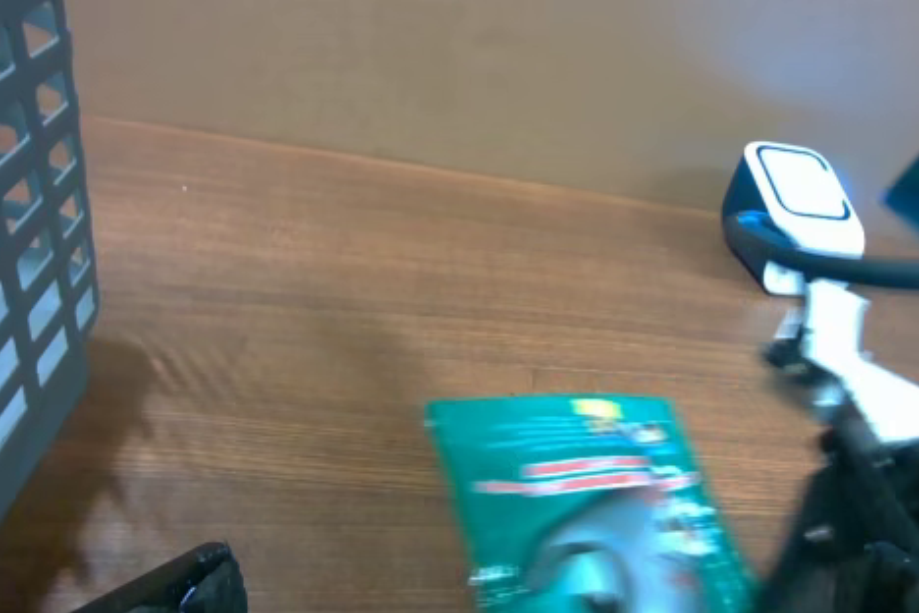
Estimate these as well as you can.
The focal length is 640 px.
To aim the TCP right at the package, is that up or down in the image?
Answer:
Down from the camera's view.
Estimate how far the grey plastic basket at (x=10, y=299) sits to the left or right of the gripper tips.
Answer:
Just about 7.7 inches to the left.
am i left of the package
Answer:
Yes.
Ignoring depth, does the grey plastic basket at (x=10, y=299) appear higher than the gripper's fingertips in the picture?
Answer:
Yes.
